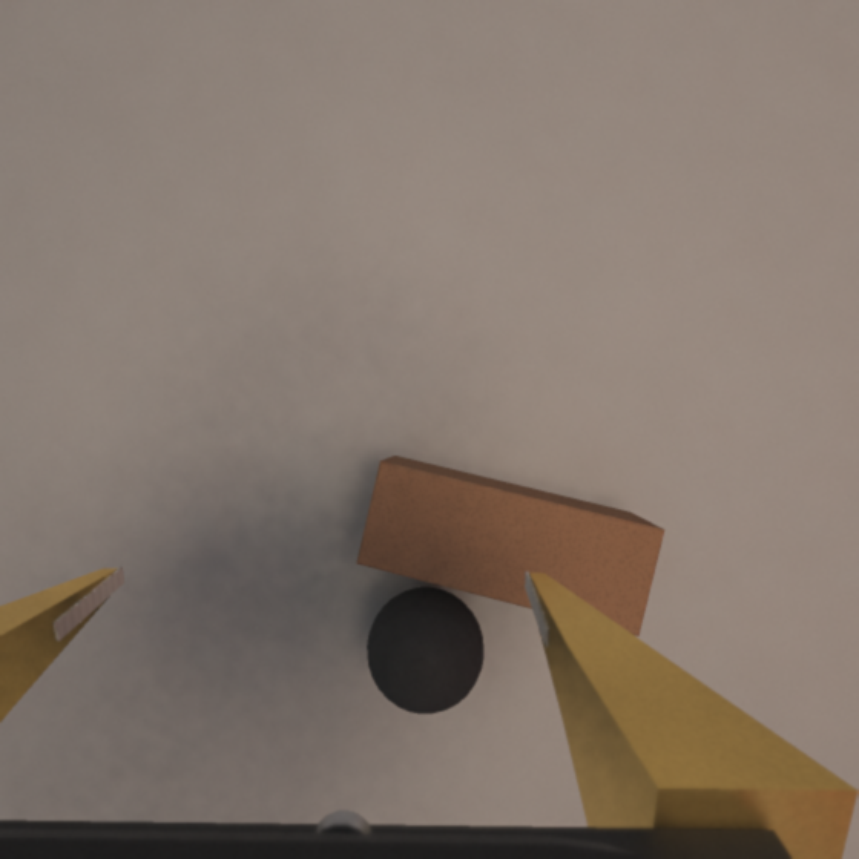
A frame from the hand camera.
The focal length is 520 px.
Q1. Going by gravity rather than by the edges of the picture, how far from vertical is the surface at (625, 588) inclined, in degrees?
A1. ~90°.

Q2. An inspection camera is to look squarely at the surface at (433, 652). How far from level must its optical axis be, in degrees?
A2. ~68°.

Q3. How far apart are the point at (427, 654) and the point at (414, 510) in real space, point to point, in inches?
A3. ~2 inches.

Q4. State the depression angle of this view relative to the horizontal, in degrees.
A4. ~86°.

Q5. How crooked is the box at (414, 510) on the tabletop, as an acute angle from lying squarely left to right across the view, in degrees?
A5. ~13°.

